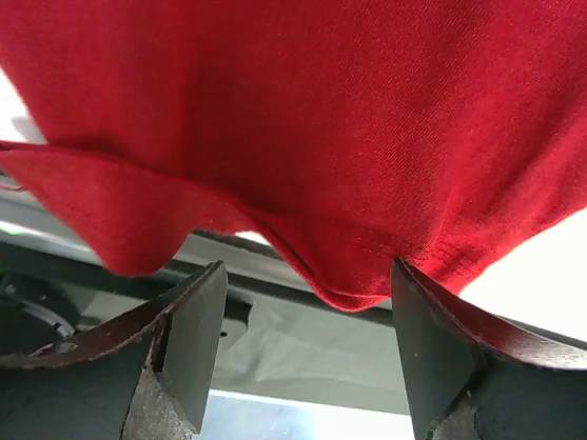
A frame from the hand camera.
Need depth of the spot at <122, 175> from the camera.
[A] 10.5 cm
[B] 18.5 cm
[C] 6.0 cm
A
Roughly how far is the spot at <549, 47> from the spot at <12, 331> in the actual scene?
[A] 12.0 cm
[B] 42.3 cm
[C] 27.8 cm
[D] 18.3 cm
D
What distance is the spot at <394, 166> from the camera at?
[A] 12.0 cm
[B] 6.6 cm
A
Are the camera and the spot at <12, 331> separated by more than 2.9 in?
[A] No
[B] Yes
B
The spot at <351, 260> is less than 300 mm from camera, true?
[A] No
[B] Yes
B
